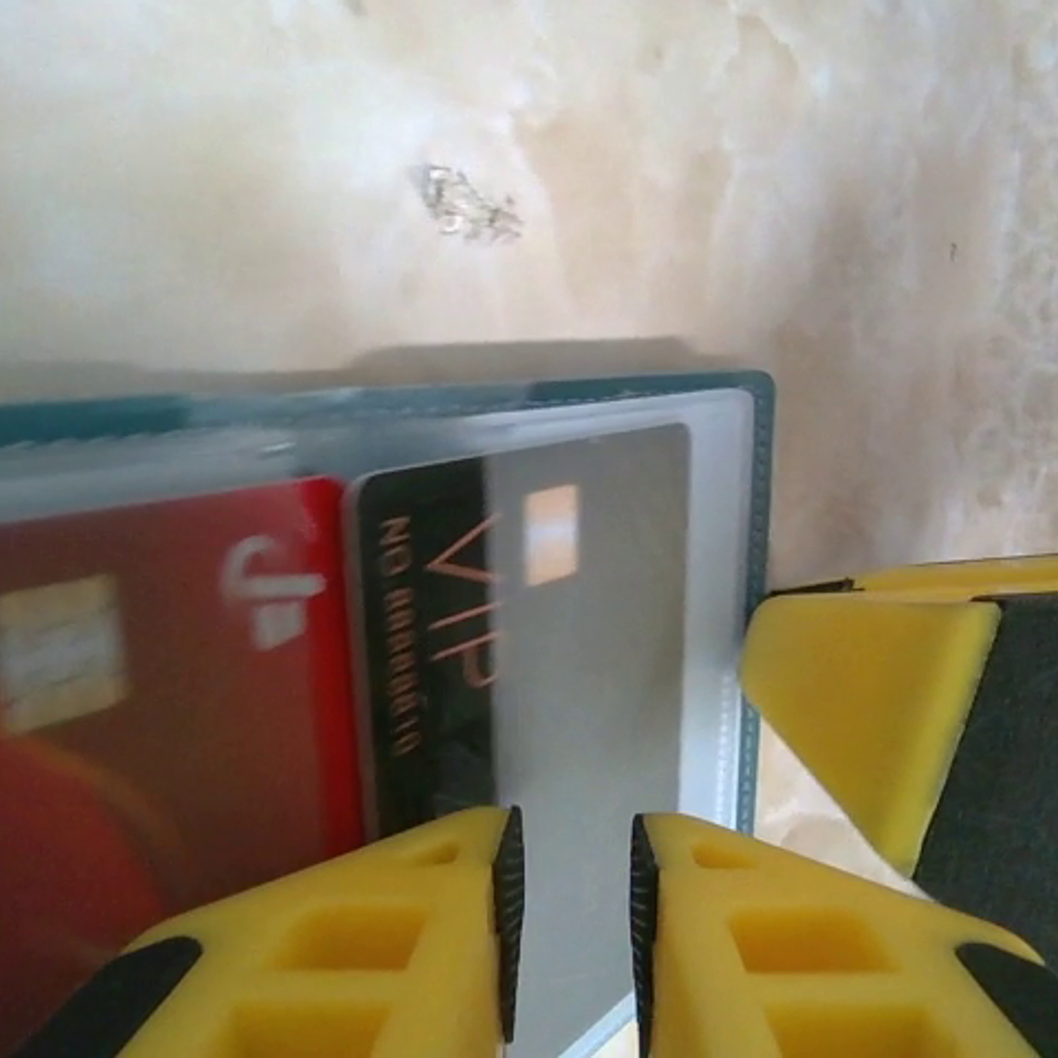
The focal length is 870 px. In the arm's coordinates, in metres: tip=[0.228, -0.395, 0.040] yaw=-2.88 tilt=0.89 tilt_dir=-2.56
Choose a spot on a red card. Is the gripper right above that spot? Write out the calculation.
Red card: pixel (102, 728)
Spot straight below the gripper: (440, 784)
Gap right in the picture ≈ -0.037 m
Gap up in the picture ≈ 0.019 m
Picture right, in the arm's axes = (cos(yaw), sin(yaw)) = (cos(-2.88), sin(-2.88)) = (-0.966, -0.259)
Picture up, in the arm's axes = (-sin(yaw), cos(yaw)) = (0.259, -0.966)
Move = gap right × picture right + gap up × picture up = -0.037 × (-0.966, -0.259) + 0.019 × (0.259, -0.966) = (0.041, -0.009) m
New position = tip + move = (0.228, -0.395) + (0.041, -0.009) = (0.269, -0.404) m
Length of the move = √(0.041² + (-0.009)²) = 0.042 m
Lined up (within 0.02 m)? 0.042 ≥ 0.02, so no
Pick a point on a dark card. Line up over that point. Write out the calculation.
Dark card: pixel (543, 640)
Spot straight below the gripper: (440, 784)
Gap right in the picture ≈ 0.018 m
Gap up in the picture ≈ 0.014 m
Picture right, in the arm's axes = (cos(yaw), sin(yaw)) = (cos(-2.88), sin(-2.88)) = (-0.966, -0.259)
Picture up, in the arm's axes = (-sin(yaw), cos(yaw)) = (0.259, -0.966)
Move = gap right × picture right + gap up × picture up = 0.018 × (-0.966, -0.259) + 0.014 × (0.259, -0.966) = (-0.014, -0.018) m
New position = tip + move = (0.228, -0.395) + (-0.014, -0.018) = (0.214, -0.413) m
Length of the move = √((-0.014)² + (-0.018)²) = 0.023 m
Lined up to begin with (within 0.02 m)? 0.023 ≥ 0.02, so no
